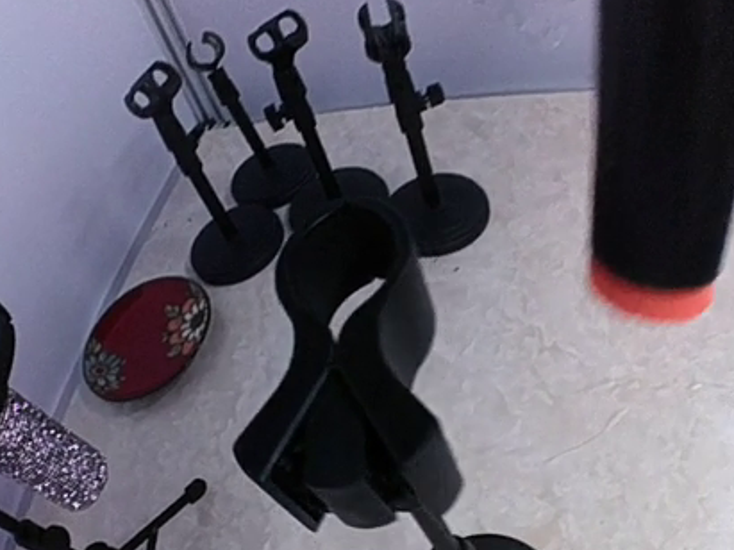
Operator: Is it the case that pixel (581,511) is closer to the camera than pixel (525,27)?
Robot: Yes.
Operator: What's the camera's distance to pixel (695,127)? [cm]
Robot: 10.5
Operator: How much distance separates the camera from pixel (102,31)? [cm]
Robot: 74.3
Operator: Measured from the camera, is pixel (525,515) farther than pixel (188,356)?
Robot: No.
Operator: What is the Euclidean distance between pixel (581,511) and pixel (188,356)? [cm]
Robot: 39.6
